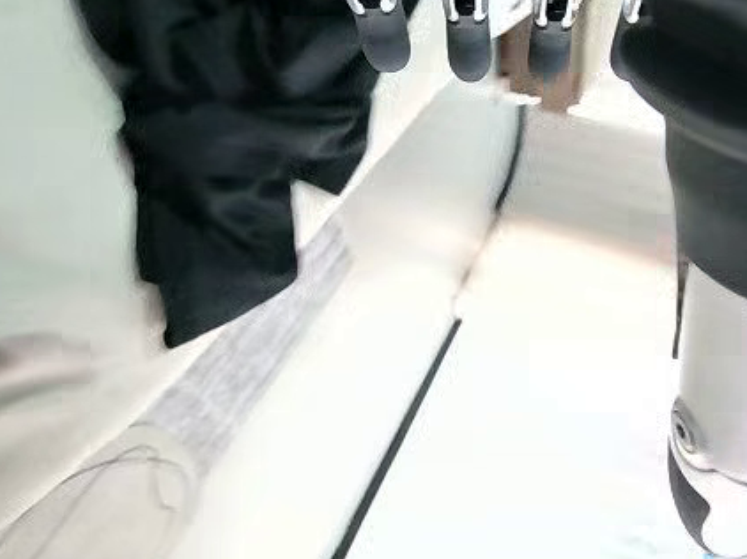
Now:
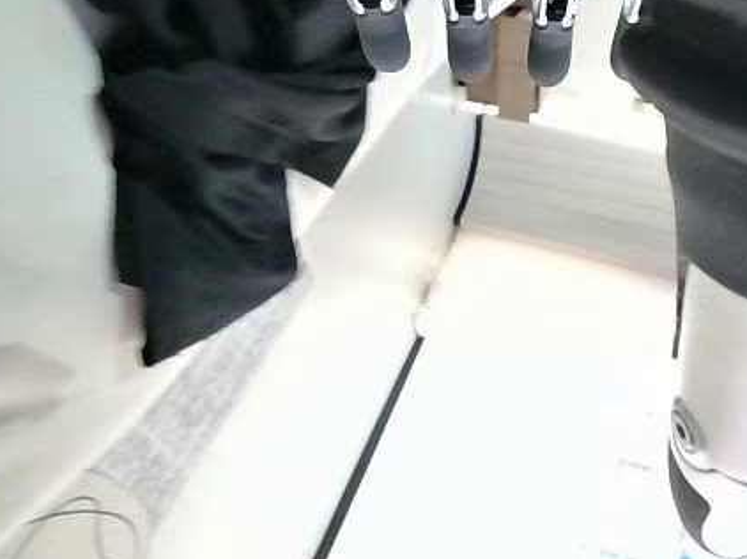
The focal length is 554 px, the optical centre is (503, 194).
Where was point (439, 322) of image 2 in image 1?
[477, 306]
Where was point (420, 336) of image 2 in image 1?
[458, 319]
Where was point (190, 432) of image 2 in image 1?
[237, 395]
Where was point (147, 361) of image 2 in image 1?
[169, 344]
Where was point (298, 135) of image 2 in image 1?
[296, 157]
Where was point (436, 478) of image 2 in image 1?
[466, 455]
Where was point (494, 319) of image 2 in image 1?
[530, 306]
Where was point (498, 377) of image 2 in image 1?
[531, 363]
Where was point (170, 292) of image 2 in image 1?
[185, 290]
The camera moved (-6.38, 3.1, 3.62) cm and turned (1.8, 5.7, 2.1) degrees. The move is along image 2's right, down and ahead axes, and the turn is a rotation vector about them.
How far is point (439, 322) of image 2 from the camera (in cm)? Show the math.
Same point in image 1: (477, 306)
Lens distortion: small
With the camera's turn undone = (477, 306) rotated by (-1.8, -5.7, -2.1) degrees = (425, 327)
Parallax in x = 425 - 439 = -14 px
Pixels from centre = 425 - 503 = -78 px
Depth = (focal length × move right - pixels from centre × move ahead) / parallax = (554 × (-6.38) - (-78) × 3.62) / (-14) = (-3534.52 - (-282.36)) / (-14) = -3252.16 / (-14) = 232.3 cm
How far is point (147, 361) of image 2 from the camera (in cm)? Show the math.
Same point in image 1: (169, 344)
Lens distortion: small
With the camera's turn undone = (169, 344) rotated by (-1.8, -5.7, -2.1) degrees = (92, 388)
Parallax in x = 92 - 147 = -55 px
Pixels from centre = 92 - 503 = -411 px
Depth = (focal length × move right - pixels from centre × move ahead) / parallax = (554 × (-6.38) - (-411) × 3.62) / (-55) = (-3534.52 - (-1487.82)) / (-55) = -2046.7 / (-55) = 37.2 cm
